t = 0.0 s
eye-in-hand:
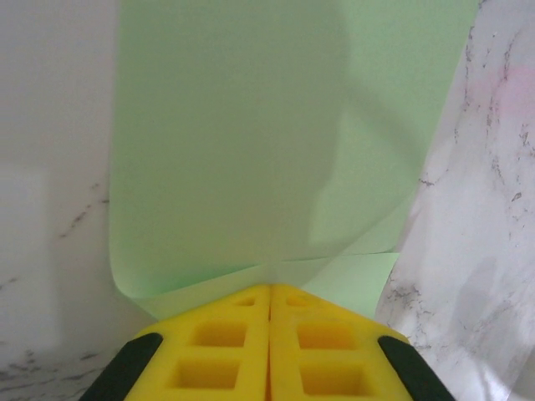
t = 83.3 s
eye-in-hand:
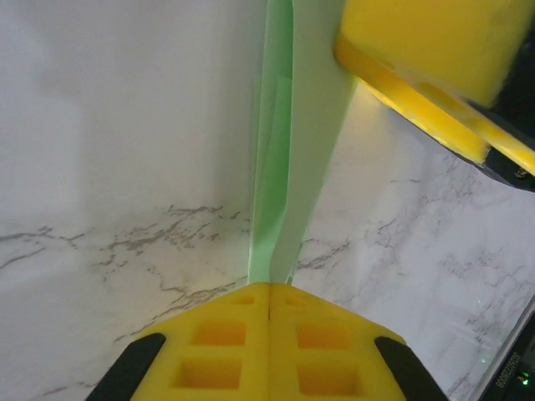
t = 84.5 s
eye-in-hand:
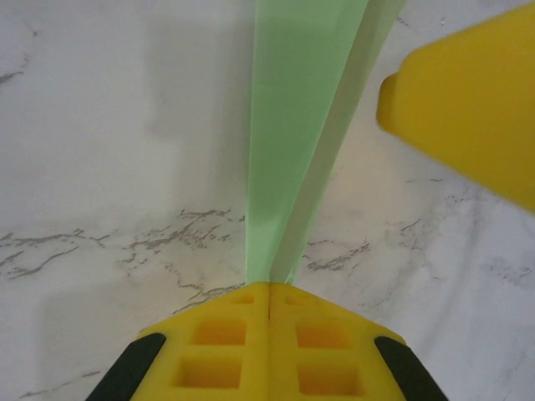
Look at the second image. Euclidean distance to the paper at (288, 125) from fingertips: 2 inches
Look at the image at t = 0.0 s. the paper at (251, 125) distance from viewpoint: 3 inches
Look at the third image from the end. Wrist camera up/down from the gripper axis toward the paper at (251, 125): up
